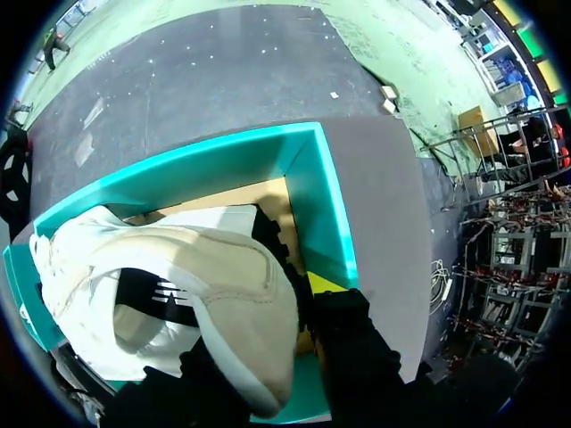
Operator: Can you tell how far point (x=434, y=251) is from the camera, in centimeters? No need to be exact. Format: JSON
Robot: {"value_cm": 127}
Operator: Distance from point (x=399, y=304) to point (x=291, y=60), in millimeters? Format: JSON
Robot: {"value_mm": 1564}
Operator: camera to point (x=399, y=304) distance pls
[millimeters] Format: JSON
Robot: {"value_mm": 287}
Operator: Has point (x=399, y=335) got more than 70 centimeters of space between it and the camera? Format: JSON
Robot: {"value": false}
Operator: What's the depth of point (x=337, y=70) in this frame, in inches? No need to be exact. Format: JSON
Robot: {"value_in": 47}
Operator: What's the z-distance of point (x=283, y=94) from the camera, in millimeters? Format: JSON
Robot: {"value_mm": 1095}
